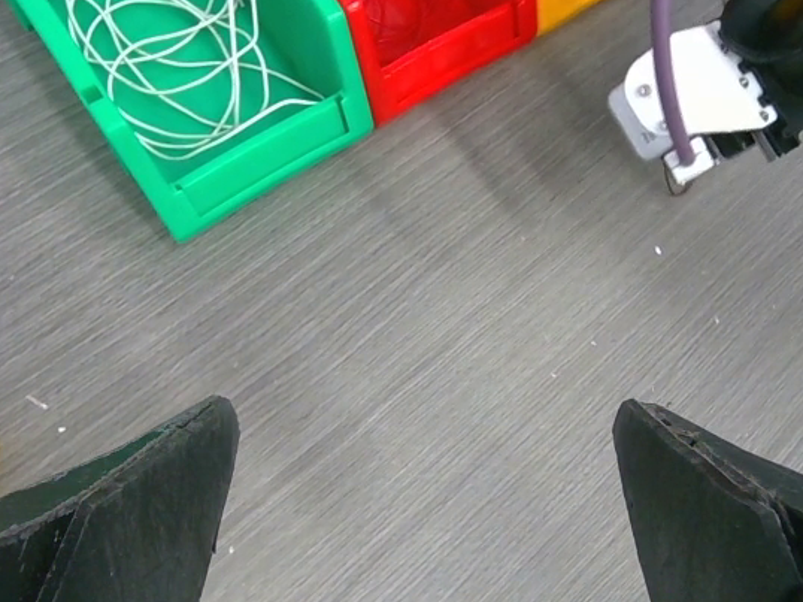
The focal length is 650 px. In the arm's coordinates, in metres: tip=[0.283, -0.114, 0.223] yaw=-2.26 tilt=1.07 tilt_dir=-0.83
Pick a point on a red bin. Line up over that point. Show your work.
Red bin: pixel (442, 54)
Spot straight below the gripper: (336, 431)
Gap right in the picture ≈ 0.045 m
Gap up in the picture ≈ 0.203 m
Picture right, in the arm's axes = (cos(yaw), sin(yaw)) = (cos(-2.26), sin(-2.26)) = (-0.636, -0.772)
Picture up, in the arm's axes = (-sin(yaw), cos(yaw)) = (0.772, -0.636)
Move = gap right × picture right + gap up × picture up = 0.045 × (-0.636, -0.772) + 0.203 × (0.772, -0.636) = (0.128, -0.164) m
Target = tip + move = (0.283, -0.114) + (0.128, -0.164) = (0.411, -0.278) m
Length of the move = √(0.128² + (-0.164)²) = 0.208 m
Already lined up (within 0.02 m)? 0.208 ≥ 0.02, so no
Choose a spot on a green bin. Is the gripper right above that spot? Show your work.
Green bin: pixel (248, 188)
Spot straight below the gripper: (336, 431)
Gap right in the picture ≈ -0.052 m
Gap up in the picture ≈ 0.119 m
Picture right, in the arm's axes = (cos(yaw), sin(yaw)) = (cos(-2.26), sin(-2.26)) = (-0.636, -0.772)
Picture up, in the arm's axes = (-sin(yaw), cos(yaw)) = (0.772, -0.636)
Move = gap right × picture right + gap up × picture up = -0.052 × (-0.636, -0.772) + 0.119 × (0.772, -0.636) = (0.125, -0.036) m
Target = tip + move = (0.283, -0.114) + (0.125, -0.036) = (0.408, -0.150) m
Length of the move = √(0.125² + (-0.036)²) = 0.130 m
Lined up (within 0.02 m)? 0.130 ≥ 0.02, so no
